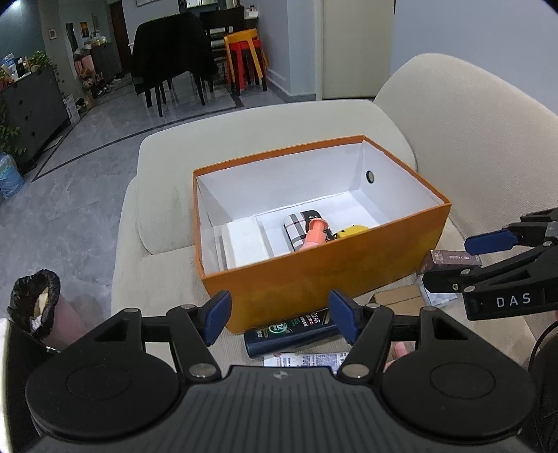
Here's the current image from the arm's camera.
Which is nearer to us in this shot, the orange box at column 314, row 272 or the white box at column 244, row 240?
orange box
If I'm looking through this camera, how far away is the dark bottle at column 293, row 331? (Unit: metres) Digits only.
0.254
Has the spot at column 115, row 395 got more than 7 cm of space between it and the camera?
no
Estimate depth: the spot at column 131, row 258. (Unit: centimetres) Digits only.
39.7
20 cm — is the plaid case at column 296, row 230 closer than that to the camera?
no
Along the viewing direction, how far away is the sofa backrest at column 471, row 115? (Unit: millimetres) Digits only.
349
